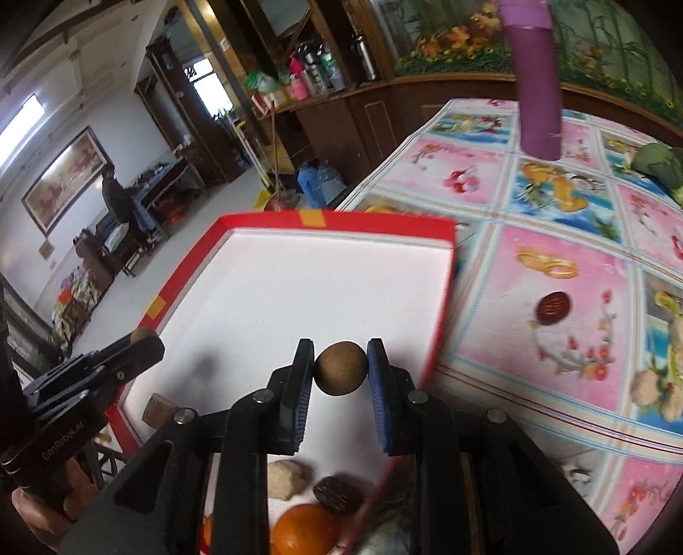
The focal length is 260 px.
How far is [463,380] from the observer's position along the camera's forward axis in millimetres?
132

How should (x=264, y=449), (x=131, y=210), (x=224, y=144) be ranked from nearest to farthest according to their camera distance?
(x=264, y=449) < (x=131, y=210) < (x=224, y=144)

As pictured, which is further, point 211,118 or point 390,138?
point 211,118

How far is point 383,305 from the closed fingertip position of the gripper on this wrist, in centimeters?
5.7

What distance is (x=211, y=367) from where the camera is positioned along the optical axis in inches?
7.23

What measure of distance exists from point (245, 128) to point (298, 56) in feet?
2.60

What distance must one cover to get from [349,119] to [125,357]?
1.42 m

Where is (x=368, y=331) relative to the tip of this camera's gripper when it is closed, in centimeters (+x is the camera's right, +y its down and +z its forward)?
(1.8, -0.5, 3.6)

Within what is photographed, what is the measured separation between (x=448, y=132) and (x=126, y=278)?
3.94m

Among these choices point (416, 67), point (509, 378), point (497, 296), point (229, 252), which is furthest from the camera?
point (416, 67)

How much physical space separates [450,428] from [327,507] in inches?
3.27

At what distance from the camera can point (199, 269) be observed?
0.27 meters

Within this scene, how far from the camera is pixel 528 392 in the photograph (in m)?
0.11

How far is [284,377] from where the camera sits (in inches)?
3.68

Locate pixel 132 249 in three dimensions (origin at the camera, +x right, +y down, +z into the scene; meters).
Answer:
(-2.851, -0.437, 2.792)

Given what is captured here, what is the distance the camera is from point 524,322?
0.14 m

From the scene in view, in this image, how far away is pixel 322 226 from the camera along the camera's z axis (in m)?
0.23

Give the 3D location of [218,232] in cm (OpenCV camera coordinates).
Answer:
(-14.4, -5.9, 29.0)

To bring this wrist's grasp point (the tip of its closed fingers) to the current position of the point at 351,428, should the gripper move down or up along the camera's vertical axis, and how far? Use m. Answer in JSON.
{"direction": "down", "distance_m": 0.045}

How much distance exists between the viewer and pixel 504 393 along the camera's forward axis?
0.12m

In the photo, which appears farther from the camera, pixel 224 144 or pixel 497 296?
pixel 224 144

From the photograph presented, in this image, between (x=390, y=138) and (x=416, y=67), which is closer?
(x=416, y=67)

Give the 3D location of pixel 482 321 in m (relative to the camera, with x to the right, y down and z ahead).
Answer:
(0.093, 0.026, 0.150)

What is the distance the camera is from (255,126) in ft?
5.78

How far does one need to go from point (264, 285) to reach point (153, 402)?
0.14m

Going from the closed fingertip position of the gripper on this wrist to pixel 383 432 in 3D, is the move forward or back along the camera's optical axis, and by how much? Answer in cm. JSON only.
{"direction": "back", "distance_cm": 6.0}

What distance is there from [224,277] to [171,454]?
0.724ft
